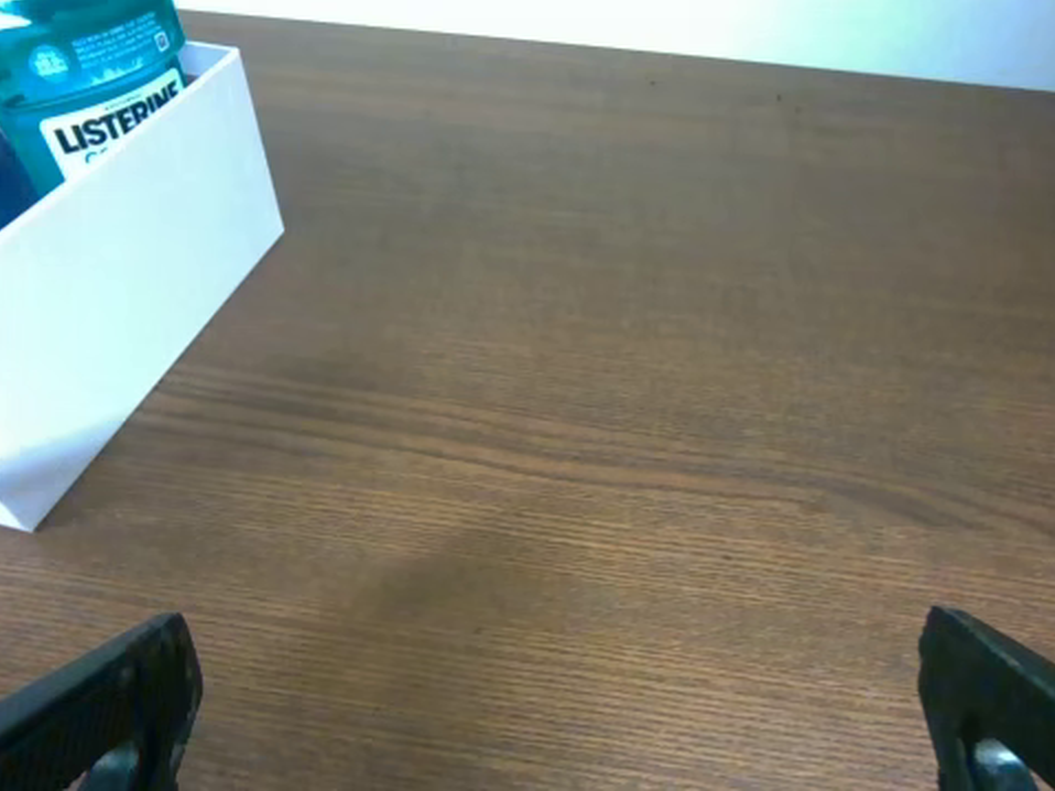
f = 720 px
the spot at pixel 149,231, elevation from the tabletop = 6.0 cm
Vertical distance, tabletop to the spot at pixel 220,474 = 0.0 cm
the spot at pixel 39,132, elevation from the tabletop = 9.7 cm
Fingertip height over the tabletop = 13.1 cm
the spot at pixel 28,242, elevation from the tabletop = 8.8 cm
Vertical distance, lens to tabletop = 22.4 cm
